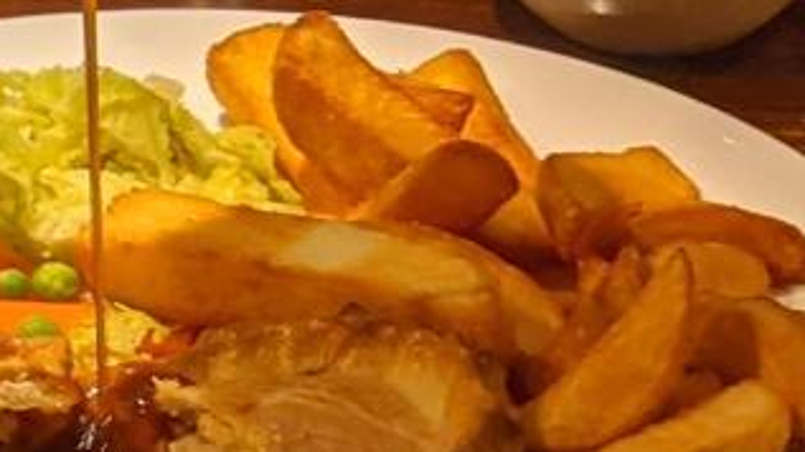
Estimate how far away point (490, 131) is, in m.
0.499
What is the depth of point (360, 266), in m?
0.445
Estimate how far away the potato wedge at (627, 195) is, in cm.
47.5
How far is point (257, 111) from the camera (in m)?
0.533
